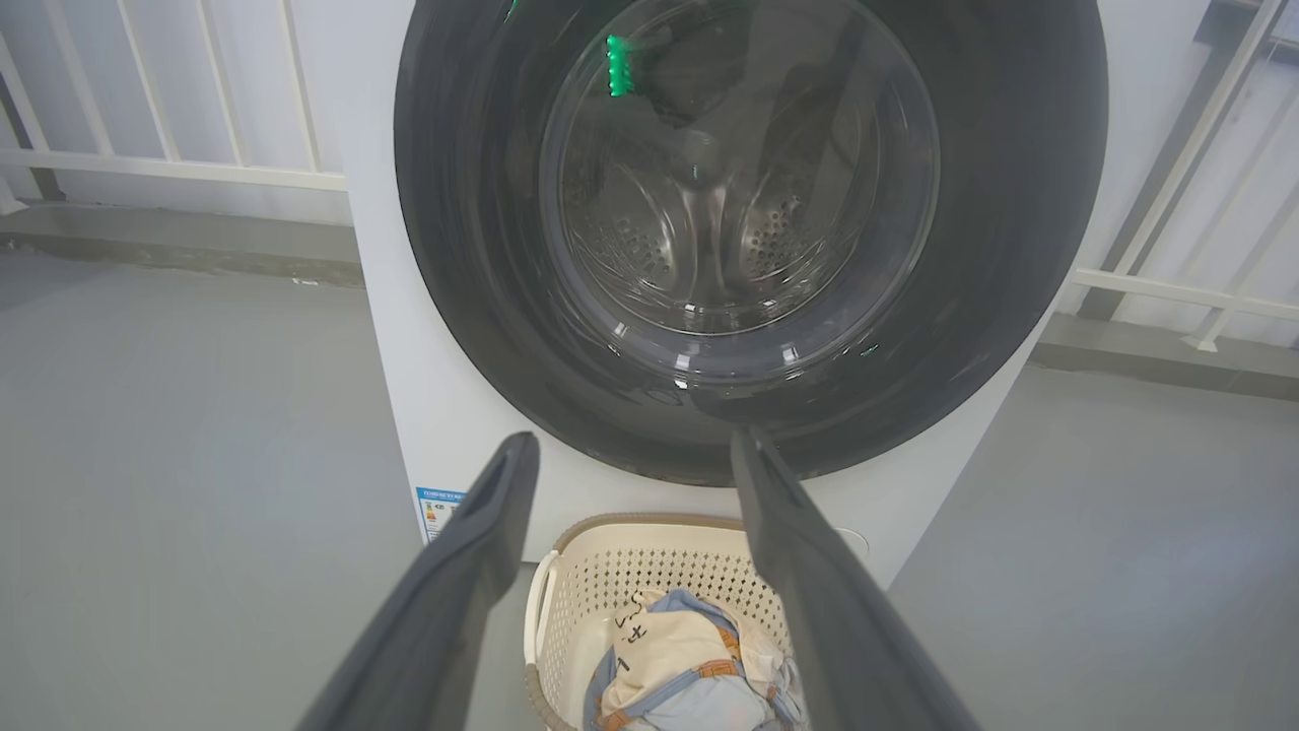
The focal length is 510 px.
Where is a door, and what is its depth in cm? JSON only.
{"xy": [1015, 204], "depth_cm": 32.6}
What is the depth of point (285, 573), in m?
0.574
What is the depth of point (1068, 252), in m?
0.324
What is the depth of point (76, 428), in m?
0.715
